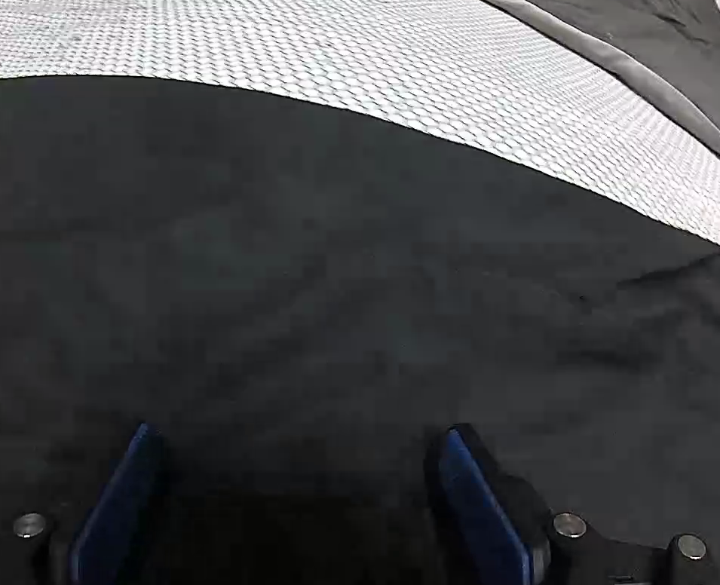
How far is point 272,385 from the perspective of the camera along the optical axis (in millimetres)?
137

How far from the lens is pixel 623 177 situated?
0.292m

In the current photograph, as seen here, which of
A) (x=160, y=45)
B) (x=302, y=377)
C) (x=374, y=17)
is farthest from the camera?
(x=374, y=17)

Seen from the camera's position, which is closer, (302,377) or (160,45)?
(302,377)

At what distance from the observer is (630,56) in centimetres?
44.2

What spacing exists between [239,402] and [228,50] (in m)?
0.277

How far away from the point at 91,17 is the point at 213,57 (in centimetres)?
17.8

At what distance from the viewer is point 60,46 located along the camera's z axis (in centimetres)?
29.3

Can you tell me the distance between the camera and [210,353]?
140mm

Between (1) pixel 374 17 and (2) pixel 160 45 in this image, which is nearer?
(2) pixel 160 45

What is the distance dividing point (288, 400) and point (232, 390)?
17mm

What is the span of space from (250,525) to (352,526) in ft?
0.091

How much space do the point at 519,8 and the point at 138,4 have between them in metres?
0.435

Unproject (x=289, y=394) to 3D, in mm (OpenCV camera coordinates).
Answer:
(-21, 31, 136)

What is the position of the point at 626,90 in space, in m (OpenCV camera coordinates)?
(0.311, -0.231, 0.431)

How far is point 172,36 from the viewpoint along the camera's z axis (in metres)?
0.310

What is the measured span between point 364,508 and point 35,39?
0.452 m

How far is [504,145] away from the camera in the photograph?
273 mm

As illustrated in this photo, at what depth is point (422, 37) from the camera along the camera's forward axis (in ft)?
1.213

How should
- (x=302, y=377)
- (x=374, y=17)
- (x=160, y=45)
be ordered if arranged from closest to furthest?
(x=302, y=377)
(x=160, y=45)
(x=374, y=17)

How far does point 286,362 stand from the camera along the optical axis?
142 mm

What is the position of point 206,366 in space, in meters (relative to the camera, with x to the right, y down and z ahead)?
(-0.047, 0.023, 0.137)
